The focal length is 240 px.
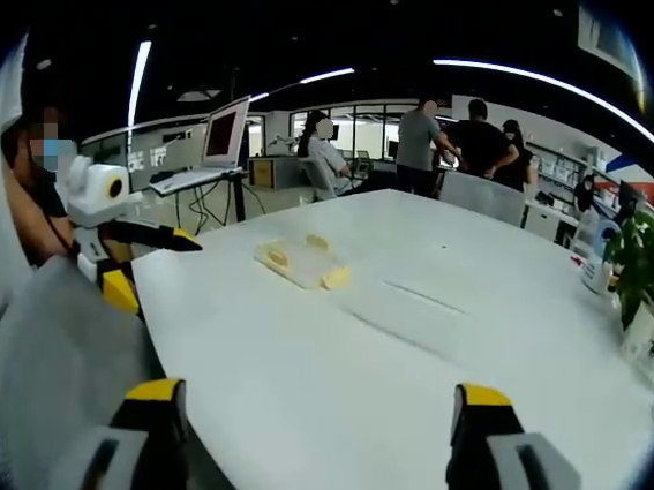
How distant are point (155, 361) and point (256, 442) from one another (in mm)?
172

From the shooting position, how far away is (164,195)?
533 millimetres

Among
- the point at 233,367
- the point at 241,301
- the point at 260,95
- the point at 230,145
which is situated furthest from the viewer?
the point at 260,95

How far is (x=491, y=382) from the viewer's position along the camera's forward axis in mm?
195

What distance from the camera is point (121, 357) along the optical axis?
198 millimetres

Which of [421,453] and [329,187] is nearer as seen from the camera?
[421,453]

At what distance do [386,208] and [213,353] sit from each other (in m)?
0.750

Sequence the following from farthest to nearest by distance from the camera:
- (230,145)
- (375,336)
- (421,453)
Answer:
(230,145) → (375,336) → (421,453)

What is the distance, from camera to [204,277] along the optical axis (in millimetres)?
393

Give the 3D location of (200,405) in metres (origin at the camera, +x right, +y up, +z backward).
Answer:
(-0.123, -0.153, -0.172)

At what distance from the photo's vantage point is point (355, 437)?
15.7 centimetres

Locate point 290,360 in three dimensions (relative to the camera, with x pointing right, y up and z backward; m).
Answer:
(-0.040, -0.125, -0.240)

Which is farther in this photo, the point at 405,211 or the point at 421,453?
the point at 405,211

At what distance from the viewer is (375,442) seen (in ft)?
0.499

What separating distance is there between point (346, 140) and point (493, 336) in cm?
573.0

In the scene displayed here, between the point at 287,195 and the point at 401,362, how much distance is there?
14.717ft

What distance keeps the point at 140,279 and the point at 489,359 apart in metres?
0.603

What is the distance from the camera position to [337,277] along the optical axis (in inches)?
15.28

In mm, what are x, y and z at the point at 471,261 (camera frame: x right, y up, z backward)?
(327, -30, -479)

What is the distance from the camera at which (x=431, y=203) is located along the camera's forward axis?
99.8 centimetres

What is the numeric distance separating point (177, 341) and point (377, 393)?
247mm

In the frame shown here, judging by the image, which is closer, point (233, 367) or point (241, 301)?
point (233, 367)

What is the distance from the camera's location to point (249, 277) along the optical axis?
0.399 metres
